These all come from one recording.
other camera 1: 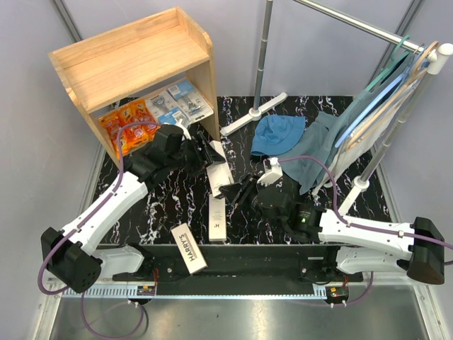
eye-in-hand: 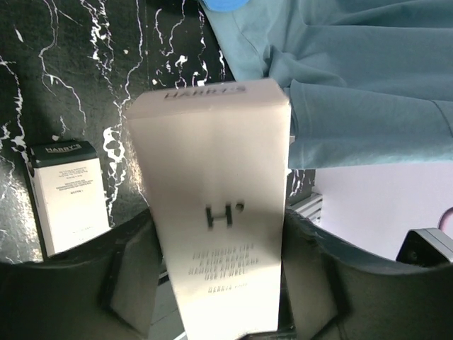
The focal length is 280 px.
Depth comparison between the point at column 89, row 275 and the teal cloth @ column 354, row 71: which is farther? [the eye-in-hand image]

The teal cloth @ column 354, row 71

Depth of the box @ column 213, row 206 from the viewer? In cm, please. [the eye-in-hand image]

About 11.0 cm

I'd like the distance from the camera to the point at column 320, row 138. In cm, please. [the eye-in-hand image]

About 41.4 cm

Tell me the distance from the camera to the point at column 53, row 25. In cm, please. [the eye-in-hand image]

About 26.3 cm

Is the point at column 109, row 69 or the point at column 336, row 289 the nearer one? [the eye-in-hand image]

The point at column 336, row 289

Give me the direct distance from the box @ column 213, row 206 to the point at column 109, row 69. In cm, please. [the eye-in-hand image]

About 27.0 cm

